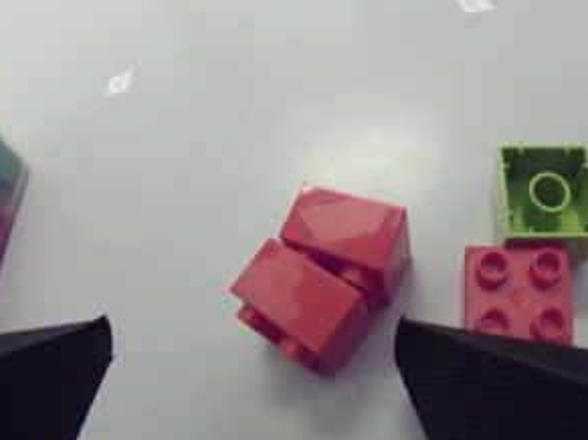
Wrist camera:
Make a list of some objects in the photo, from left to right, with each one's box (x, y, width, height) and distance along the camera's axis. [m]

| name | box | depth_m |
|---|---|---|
| red toy brick | [230, 240, 140, 133] | 0.113 |
| red toy brick | [279, 184, 131, 127] | 0.120 |
| red toy brick | [463, 246, 109, 99] | 0.109 |

